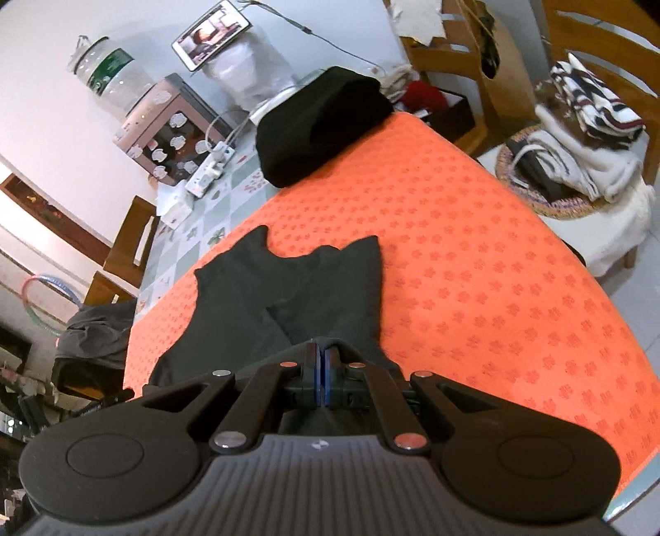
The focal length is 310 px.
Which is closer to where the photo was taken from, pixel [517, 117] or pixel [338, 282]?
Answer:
Pixel [338, 282].
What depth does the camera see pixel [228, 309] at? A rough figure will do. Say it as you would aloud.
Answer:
Forty-five centimetres.
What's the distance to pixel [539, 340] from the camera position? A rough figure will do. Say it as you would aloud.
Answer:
Twenty centimetres.
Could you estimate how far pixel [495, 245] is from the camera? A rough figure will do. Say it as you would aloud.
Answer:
Twenty-seven centimetres.
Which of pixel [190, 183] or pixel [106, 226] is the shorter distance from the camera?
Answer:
Pixel [190, 183].
